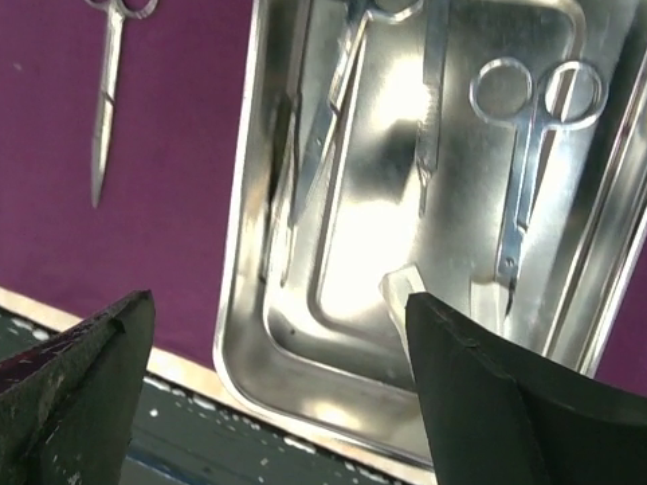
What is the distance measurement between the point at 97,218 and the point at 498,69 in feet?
0.76

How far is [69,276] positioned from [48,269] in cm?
1.6

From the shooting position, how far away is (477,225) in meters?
0.25

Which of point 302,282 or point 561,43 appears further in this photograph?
point 302,282

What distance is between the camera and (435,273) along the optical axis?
259 mm

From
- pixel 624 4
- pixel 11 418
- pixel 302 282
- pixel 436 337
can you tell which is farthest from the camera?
pixel 302 282

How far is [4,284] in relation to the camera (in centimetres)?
34.1

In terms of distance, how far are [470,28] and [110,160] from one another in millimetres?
202

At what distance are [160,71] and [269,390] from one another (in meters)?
0.17

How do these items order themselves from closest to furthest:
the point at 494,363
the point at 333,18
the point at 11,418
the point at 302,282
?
the point at 11,418 → the point at 494,363 → the point at 333,18 → the point at 302,282

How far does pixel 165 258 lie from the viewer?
0.30m

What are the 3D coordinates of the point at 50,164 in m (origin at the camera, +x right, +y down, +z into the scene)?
(-0.164, -0.047, 0.305)

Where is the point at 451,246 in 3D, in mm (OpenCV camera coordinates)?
(60, 2, 253)

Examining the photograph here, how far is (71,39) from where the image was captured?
0.28 metres

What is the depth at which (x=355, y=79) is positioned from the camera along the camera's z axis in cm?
24.4

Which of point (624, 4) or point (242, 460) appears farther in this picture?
point (242, 460)

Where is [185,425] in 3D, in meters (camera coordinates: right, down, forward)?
(-0.088, 0.116, 0.332)

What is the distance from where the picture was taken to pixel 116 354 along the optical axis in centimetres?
11.4

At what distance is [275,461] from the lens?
0.32 meters

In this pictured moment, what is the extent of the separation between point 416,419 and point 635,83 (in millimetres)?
182

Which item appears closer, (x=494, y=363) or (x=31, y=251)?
(x=494, y=363)

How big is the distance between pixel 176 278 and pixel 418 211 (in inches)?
5.67

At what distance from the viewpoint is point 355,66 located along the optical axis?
0.24m
